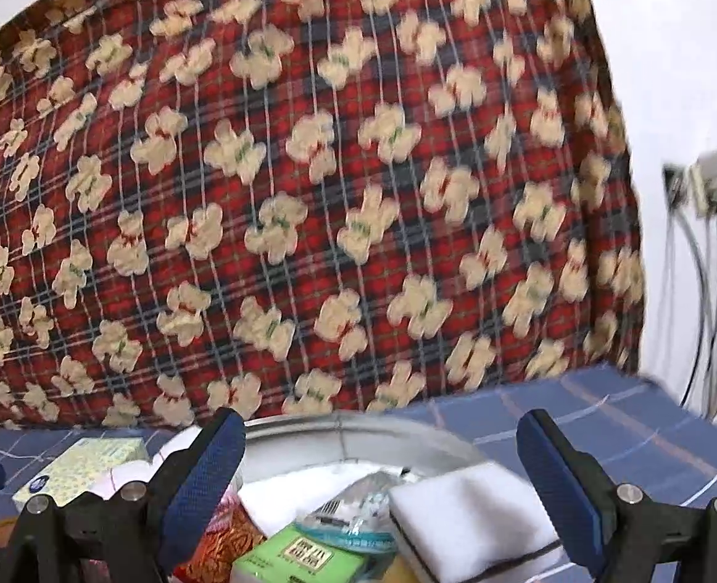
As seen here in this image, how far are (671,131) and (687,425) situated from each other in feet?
1.68

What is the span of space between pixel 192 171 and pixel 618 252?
0.54 m

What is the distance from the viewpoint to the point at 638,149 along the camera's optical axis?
0.45m

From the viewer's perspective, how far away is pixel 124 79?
0.37 m

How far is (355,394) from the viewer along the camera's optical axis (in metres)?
0.45

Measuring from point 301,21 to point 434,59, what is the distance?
0.17 m

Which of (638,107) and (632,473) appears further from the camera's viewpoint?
(638,107)

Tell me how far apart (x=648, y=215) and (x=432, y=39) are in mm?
419

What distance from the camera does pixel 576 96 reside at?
40.3cm

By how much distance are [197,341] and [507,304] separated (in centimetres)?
38.1

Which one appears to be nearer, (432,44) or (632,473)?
(632,473)

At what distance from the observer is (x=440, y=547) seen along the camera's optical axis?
0.328 ft

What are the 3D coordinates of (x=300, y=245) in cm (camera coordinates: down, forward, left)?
(-5.2, 42.4, 6.5)

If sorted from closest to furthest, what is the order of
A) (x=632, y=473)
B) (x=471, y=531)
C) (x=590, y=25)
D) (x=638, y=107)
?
(x=471, y=531) < (x=632, y=473) < (x=590, y=25) < (x=638, y=107)

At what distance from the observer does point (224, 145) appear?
1.288 feet

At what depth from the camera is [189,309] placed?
1.355 ft

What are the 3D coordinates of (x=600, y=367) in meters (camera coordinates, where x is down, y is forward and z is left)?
(0.103, 0.444, -0.337)

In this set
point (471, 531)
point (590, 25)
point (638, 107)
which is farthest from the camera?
point (638, 107)

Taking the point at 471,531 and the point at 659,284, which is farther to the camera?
the point at 659,284

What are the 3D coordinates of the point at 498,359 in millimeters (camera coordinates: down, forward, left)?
(86, 457, -179)

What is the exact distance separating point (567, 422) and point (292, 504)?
0.931 feet

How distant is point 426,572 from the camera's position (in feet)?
0.34

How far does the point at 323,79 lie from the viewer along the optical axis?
1.313 feet
